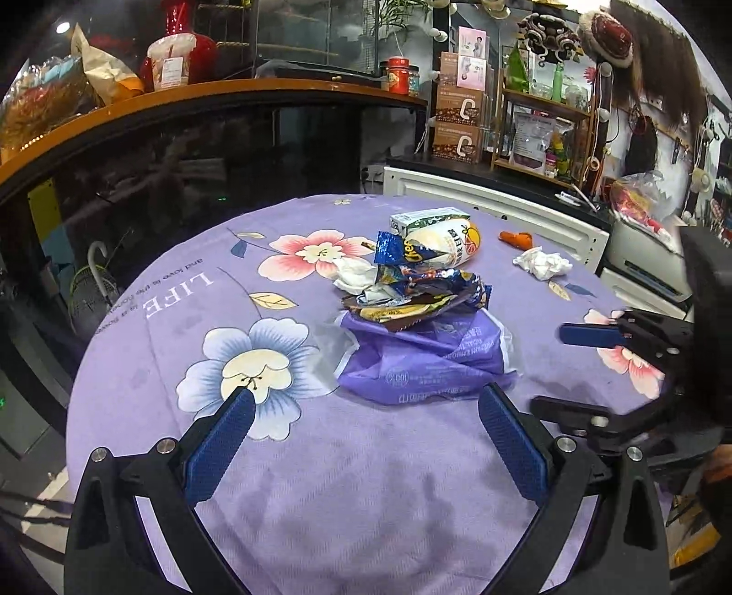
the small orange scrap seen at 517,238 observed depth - 41.6 cm.
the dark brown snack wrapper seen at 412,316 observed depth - 19.6 cm.
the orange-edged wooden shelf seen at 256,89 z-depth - 40.4 cm.
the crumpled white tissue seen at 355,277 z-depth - 30.3 cm.
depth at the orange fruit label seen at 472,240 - 33.4 cm.
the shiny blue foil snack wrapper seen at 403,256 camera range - 23.5 cm.
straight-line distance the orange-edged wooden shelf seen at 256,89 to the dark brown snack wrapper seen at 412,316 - 54.9 cm.
